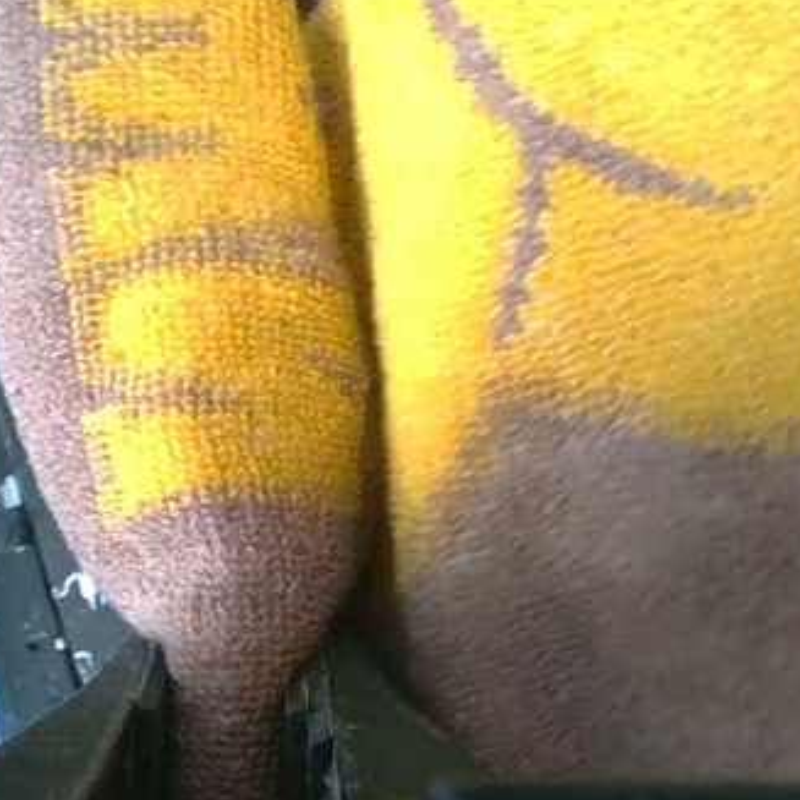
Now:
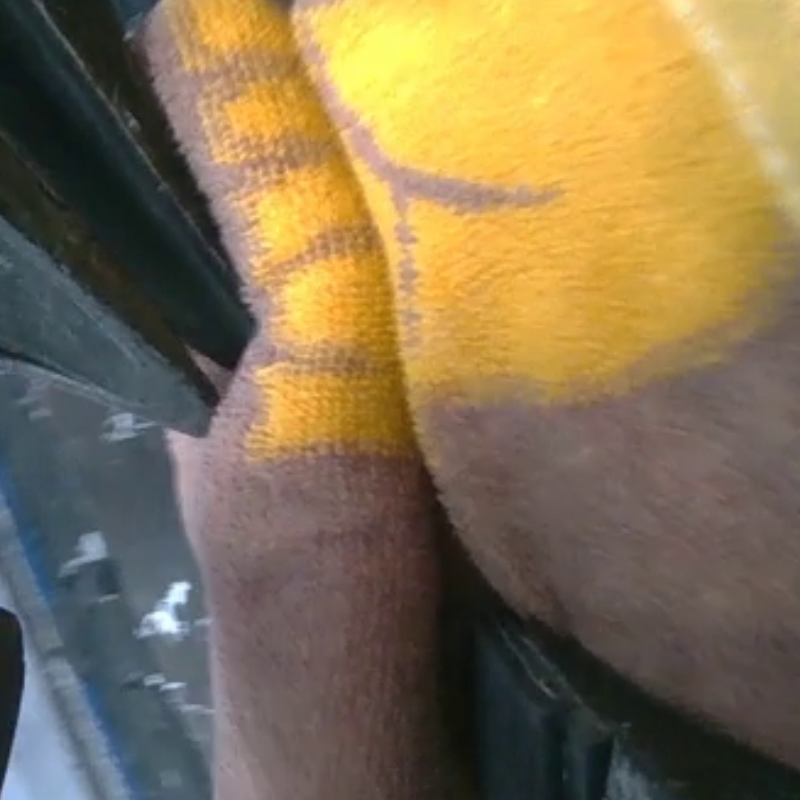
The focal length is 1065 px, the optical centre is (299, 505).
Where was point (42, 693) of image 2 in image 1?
out of view
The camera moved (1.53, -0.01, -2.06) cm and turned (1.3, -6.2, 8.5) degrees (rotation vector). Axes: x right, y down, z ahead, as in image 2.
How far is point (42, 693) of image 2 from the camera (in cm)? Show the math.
In image 1: out of view, so can't triangulate
Estimated depth: about 42.7 cm
